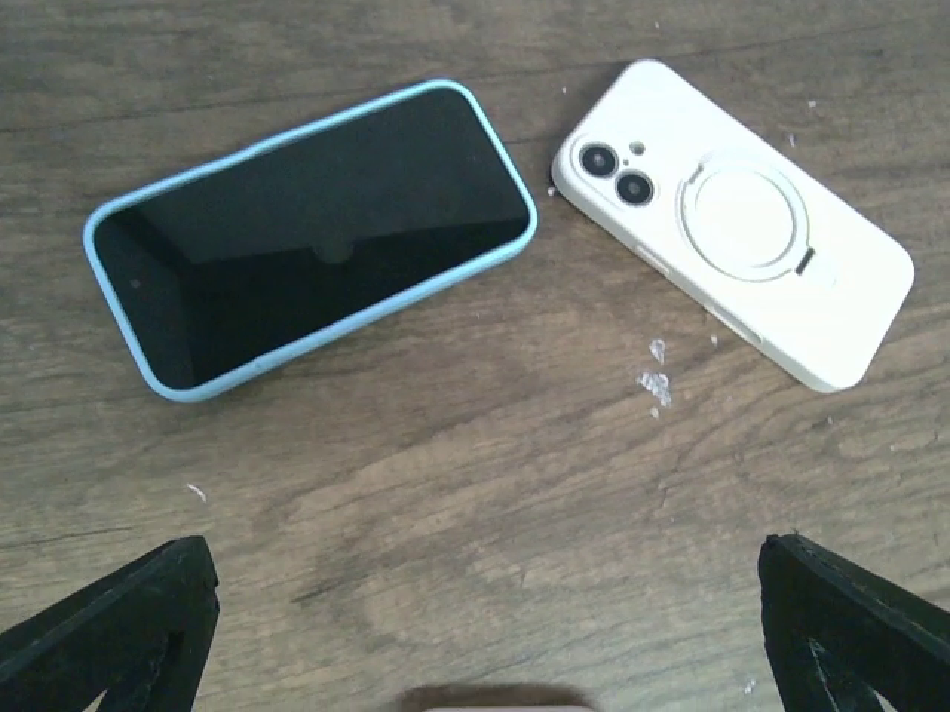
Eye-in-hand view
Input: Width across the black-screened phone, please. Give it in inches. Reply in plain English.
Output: It measures about 3.1in.
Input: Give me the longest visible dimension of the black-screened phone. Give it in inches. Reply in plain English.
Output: Looks like 5.9in.
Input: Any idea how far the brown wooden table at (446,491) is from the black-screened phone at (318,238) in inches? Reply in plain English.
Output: They're about 4.0in apart.
